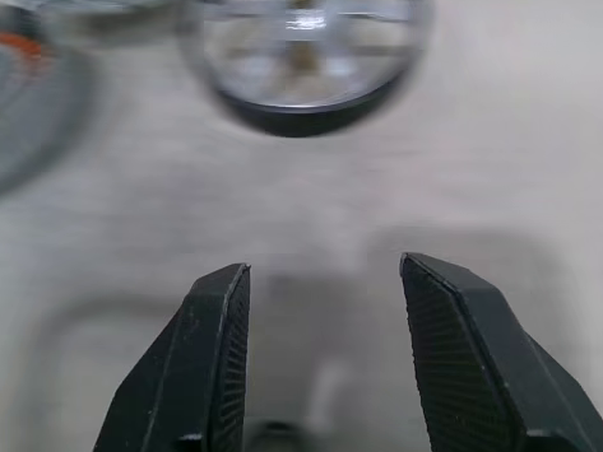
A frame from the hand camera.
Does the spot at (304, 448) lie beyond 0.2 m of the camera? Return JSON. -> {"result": false}
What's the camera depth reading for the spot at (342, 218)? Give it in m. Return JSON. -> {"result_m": 0.132}
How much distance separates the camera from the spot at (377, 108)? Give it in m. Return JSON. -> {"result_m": 0.152}
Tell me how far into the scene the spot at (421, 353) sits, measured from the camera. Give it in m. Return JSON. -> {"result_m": 0.089}
